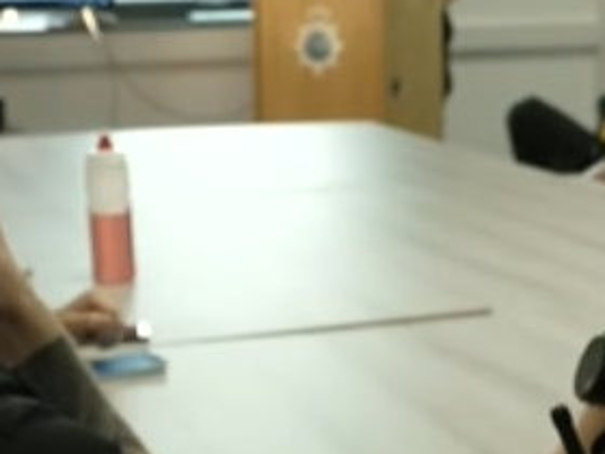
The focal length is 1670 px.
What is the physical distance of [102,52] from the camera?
7077 mm

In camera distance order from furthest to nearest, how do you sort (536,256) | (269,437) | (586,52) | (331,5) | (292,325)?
(586,52), (331,5), (536,256), (292,325), (269,437)

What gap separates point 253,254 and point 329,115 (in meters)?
4.03

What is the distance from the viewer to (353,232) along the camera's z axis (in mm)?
2899

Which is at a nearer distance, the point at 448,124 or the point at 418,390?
the point at 418,390

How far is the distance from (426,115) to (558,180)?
3.50 metres

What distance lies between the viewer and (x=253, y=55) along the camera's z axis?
6.95m

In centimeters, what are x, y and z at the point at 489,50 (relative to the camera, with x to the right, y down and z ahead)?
(86, -81, 765)

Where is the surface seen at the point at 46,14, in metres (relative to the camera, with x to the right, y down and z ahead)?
(-1.07, -0.89, 7.01)

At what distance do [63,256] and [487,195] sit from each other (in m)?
0.93

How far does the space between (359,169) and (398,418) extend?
1.95 m

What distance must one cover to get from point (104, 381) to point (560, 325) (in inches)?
23.9

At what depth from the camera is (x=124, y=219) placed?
2.52 metres

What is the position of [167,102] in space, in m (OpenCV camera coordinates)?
(-0.58, -0.54, 7.24)

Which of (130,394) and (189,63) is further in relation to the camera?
(189,63)

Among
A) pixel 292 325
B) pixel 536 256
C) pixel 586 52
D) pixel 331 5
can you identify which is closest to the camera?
pixel 292 325

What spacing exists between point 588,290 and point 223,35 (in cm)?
501

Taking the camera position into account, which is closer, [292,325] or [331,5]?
[292,325]

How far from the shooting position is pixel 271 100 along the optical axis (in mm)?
6754

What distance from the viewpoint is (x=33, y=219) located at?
308 cm

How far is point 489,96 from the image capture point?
25.2ft

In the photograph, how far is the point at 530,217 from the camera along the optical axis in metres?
3.00

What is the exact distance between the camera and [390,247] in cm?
275
